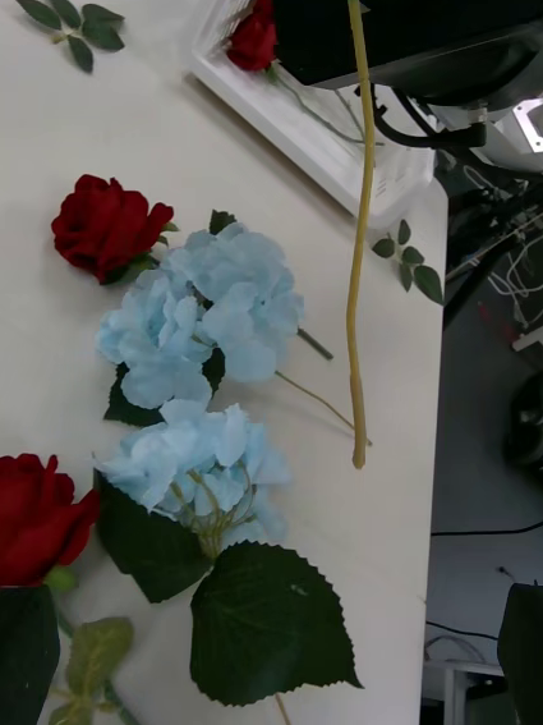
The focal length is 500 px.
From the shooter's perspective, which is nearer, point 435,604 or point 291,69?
point 291,69

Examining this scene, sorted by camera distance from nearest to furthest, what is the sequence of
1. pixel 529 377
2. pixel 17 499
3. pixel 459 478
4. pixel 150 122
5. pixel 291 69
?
pixel 291 69 < pixel 17 499 < pixel 150 122 < pixel 459 478 < pixel 529 377

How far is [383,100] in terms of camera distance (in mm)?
835

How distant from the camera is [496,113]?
251 mm

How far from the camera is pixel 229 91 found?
2.062 ft

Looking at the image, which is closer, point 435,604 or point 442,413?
point 435,604

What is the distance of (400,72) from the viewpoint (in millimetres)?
201

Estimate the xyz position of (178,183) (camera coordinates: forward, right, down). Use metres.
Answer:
(0.534, -0.100, -0.192)

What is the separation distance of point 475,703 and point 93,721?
0.529 metres

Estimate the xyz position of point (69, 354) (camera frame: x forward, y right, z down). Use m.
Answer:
(0.368, -0.148, -0.006)

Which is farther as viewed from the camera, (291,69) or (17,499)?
(17,499)

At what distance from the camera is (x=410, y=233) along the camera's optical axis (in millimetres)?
783

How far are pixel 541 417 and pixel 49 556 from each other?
2288 mm

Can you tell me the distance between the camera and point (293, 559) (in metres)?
0.259

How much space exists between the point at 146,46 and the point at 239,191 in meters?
0.231

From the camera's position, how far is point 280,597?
25.8 centimetres

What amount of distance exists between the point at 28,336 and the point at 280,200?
0.385 m

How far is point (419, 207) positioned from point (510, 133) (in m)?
0.588

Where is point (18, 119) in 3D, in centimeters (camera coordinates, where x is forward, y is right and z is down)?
(44.3, -22.6, -21.8)

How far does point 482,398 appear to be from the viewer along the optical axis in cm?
228.4

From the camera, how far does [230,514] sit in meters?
0.307

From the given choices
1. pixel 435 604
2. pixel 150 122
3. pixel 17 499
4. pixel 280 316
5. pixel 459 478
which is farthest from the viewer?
pixel 459 478

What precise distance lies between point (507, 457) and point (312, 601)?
2149mm
